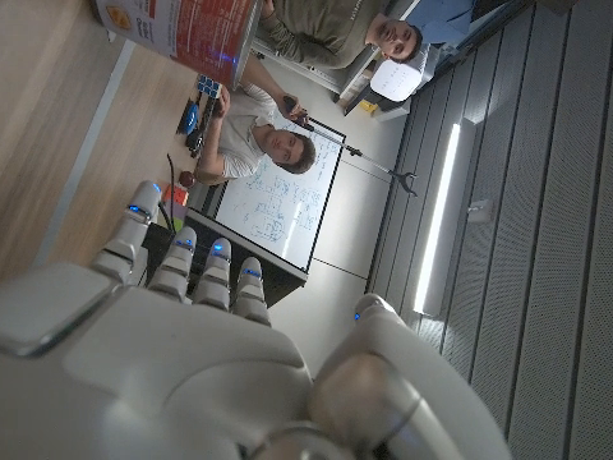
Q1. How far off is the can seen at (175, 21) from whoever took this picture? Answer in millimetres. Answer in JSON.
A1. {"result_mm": 176}

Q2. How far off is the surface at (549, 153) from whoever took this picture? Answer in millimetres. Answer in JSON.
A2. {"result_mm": 1623}

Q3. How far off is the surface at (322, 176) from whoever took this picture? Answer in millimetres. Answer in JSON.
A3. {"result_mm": 2266}

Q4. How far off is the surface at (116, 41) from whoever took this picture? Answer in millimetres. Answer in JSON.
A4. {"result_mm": 216}

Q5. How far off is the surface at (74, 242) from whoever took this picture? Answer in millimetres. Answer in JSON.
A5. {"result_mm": 248}

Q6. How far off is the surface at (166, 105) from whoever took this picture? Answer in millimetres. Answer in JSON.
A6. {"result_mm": 397}

